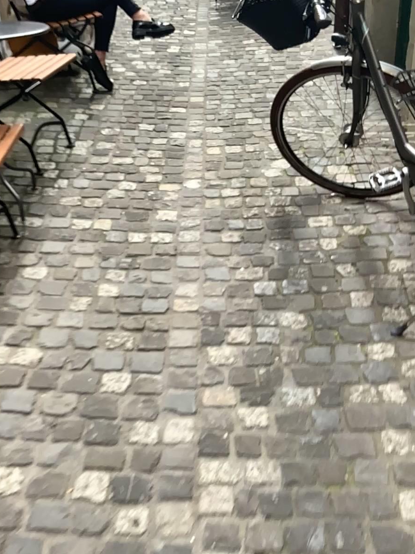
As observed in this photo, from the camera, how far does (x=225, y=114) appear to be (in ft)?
14.5

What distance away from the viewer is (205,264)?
2875 millimetres

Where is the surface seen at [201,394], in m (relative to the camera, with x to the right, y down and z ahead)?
(-0.02, 0.35, 2.21)

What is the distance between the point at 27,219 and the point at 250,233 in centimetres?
95

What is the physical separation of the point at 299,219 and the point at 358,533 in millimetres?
1670

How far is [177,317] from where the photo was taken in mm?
2565

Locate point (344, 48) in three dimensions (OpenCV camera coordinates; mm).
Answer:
(499, -831, 2768)

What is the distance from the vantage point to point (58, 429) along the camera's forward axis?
2059 mm

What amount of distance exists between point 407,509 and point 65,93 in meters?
3.59

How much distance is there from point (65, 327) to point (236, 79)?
3.00 m

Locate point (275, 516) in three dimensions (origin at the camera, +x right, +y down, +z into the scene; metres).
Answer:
(0.16, 0.58, 1.80)

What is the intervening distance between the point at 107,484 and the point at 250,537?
1.29 ft

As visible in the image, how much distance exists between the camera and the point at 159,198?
11.2 ft

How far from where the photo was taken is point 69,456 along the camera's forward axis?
197 cm

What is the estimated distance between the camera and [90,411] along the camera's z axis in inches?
83.8

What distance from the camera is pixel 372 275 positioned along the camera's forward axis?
2754 millimetres

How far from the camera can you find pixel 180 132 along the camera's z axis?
415cm

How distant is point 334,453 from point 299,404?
0.70 feet
